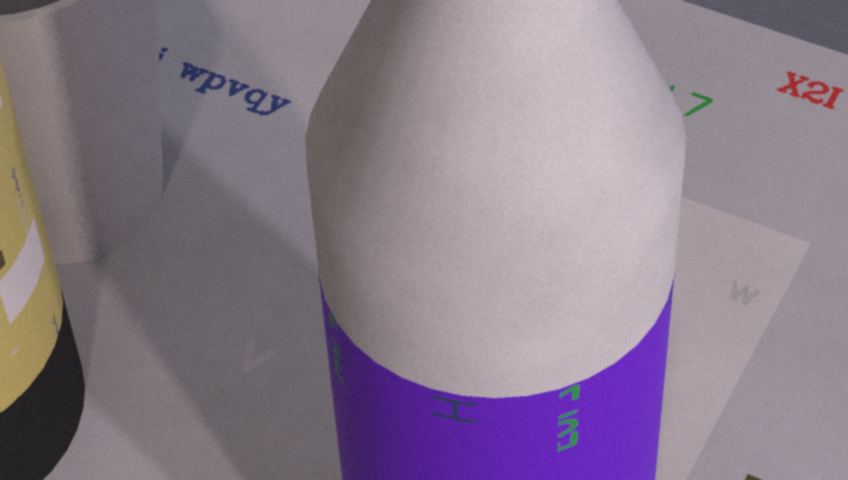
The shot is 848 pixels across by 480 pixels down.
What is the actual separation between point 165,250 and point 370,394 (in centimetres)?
21.8

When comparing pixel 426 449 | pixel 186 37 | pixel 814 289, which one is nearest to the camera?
pixel 426 449

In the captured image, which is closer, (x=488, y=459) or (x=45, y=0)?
(x=488, y=459)

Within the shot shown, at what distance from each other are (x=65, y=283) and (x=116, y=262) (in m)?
0.02

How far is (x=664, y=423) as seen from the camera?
597 mm

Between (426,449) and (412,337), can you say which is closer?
(412,337)

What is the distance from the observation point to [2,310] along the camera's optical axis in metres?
0.54

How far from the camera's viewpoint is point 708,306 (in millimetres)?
624

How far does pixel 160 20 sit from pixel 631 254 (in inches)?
13.49

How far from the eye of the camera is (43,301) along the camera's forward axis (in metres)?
0.56

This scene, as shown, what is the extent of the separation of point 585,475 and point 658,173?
0.08 meters

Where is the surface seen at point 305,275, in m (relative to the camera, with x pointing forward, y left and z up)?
(0.636, 0.036, -0.011)

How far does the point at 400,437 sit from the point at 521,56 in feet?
0.34

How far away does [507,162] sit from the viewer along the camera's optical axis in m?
0.38

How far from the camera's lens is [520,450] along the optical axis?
436 mm

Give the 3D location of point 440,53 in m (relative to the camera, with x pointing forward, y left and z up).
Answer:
(0.375, -0.003, 0.033)

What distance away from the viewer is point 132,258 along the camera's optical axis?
0.64 m

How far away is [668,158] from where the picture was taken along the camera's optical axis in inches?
15.95

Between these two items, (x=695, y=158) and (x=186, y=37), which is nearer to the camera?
(x=695, y=158)

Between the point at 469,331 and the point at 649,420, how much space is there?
2.87 inches

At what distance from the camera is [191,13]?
71.2 cm

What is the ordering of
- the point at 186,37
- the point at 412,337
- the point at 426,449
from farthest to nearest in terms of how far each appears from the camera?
the point at 186,37, the point at 426,449, the point at 412,337

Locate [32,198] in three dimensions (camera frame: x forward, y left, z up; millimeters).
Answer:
(544, 102, 11)
